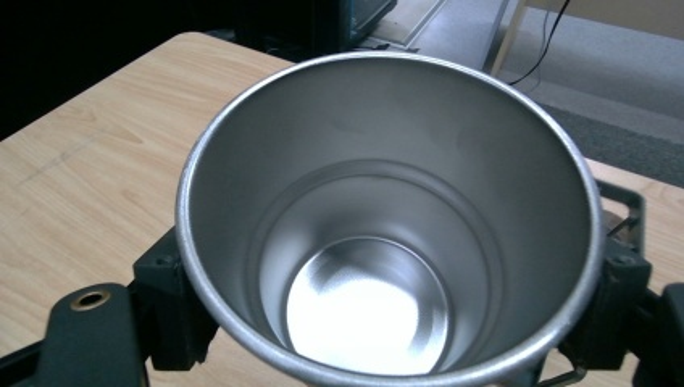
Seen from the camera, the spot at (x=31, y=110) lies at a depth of 98.0 centimetres.
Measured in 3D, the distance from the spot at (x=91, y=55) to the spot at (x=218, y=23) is 60.5 centimetres.
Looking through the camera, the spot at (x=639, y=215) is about 17.7 centimetres away.
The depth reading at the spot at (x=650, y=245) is 28.2 centimetres.
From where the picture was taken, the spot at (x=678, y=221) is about 29.7 centimetres away.
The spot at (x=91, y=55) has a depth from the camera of 109.1 centimetres.
